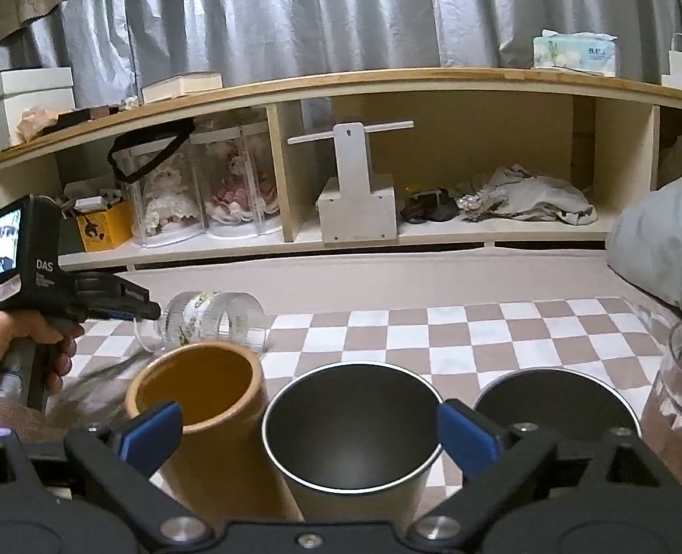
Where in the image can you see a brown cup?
(202, 416)

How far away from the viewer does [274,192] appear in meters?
0.816

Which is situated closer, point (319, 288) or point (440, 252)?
point (319, 288)

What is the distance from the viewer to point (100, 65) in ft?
3.025

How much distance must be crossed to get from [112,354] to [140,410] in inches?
11.45

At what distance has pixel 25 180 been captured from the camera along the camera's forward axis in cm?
86.1

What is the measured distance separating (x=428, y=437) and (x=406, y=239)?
1.904 ft

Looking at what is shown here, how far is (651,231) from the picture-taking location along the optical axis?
1.755 ft

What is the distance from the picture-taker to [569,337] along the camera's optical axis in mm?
377

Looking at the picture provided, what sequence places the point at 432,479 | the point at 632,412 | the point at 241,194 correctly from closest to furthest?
the point at 632,412 → the point at 432,479 → the point at 241,194

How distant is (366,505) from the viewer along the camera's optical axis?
154 mm

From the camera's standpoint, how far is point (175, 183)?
0.829 metres

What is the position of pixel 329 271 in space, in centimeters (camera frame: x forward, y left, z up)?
(68.9, 1.8, 0.9)

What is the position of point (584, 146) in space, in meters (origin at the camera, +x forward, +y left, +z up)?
(0.879, -0.576, 0.312)

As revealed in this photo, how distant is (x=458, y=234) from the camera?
0.747 metres

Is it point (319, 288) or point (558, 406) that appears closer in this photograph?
point (558, 406)

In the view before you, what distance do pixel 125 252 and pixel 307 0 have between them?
0.705m
